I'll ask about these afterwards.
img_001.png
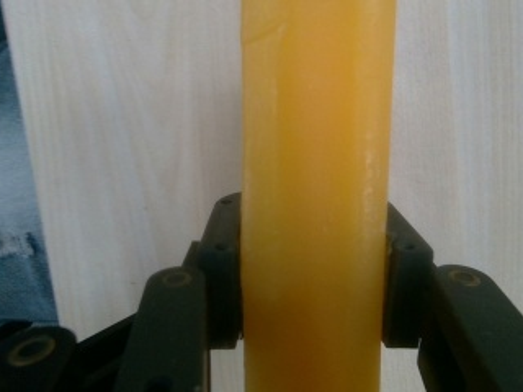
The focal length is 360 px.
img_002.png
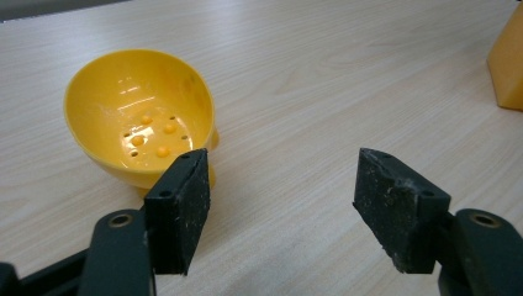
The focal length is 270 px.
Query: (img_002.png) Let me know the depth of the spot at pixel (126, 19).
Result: 37.8 cm.
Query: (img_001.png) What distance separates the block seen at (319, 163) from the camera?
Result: 6.4 cm.
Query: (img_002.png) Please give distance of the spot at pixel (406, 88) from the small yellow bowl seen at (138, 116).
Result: 24.5 cm.
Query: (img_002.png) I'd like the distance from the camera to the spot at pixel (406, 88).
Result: 26.4 cm.
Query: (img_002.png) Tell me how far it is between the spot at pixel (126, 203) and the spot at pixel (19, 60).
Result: 25.3 cm.
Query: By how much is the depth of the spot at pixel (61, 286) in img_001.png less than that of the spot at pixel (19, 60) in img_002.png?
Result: 12.1 cm.
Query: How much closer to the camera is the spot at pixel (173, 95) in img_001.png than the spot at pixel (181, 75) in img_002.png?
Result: 2.4 cm.
